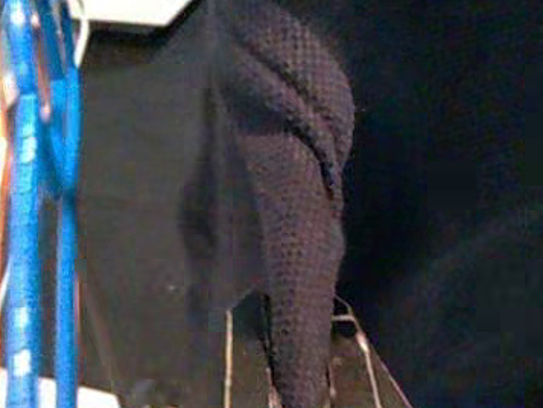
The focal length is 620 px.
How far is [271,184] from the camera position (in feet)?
0.245

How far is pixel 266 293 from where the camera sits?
8.0 centimetres

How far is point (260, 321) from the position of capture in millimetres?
78

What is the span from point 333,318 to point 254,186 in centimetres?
2.0

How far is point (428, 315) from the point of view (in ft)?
0.378

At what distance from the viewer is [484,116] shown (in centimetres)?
9.7

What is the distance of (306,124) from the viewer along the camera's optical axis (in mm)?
74

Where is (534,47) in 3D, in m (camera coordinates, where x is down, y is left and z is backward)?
(-0.022, -0.037, -0.089)

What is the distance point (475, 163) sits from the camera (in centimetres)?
10.1

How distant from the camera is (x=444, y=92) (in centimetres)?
9.7

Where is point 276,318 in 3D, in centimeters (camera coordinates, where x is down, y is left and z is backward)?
(1.4, -0.1, -7.3)

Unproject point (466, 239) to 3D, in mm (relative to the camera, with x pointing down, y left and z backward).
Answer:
(6, -33, -107)

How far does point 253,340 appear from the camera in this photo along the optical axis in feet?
0.250
